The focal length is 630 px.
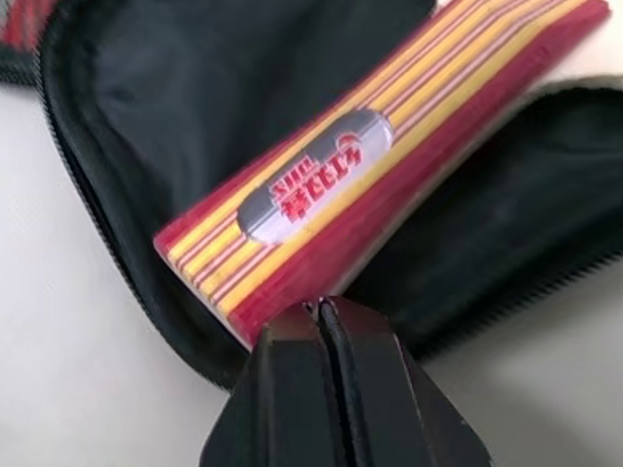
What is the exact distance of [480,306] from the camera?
11.3 centimetres

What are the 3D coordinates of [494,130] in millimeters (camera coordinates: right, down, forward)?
(33, -19, 121)

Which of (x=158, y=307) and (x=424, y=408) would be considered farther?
(x=158, y=307)

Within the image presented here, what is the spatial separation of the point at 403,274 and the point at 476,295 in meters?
0.01

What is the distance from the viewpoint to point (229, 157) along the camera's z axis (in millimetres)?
133

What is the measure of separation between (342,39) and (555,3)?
0.146 ft

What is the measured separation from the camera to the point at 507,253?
11.4 cm

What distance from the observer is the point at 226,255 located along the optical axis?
0.354 feet

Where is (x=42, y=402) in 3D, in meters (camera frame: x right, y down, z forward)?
(-0.056, 0.035, 0.125)

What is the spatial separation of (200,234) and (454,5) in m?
0.07

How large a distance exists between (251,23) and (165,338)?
76 mm

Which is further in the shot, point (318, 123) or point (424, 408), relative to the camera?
point (318, 123)

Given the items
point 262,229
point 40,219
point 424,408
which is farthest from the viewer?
point 40,219

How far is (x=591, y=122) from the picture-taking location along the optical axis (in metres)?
0.12

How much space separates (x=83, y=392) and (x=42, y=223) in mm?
42

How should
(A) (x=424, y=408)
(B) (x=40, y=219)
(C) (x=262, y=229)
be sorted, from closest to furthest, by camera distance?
1. (A) (x=424, y=408)
2. (C) (x=262, y=229)
3. (B) (x=40, y=219)

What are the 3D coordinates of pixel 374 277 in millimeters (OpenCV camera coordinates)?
(11, 8, 117)

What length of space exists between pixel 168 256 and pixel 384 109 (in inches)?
1.82

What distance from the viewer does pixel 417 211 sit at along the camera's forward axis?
4.77 inches

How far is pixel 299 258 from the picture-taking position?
0.353 ft

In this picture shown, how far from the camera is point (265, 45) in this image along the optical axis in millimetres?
146

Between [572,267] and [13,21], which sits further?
[13,21]

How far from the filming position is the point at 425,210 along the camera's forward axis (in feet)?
0.40
